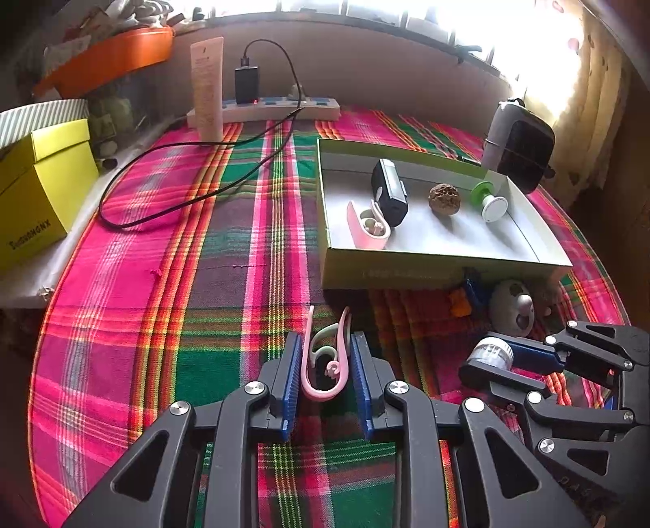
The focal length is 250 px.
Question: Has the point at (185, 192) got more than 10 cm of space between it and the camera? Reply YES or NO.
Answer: YES

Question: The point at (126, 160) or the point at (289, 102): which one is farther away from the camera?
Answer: The point at (289, 102)

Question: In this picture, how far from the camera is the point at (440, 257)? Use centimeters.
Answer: 12.9 cm

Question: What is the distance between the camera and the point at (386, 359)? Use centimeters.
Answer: 12.7 cm

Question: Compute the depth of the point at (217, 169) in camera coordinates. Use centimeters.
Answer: 22.5 cm

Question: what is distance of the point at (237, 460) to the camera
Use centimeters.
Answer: 4.7 cm

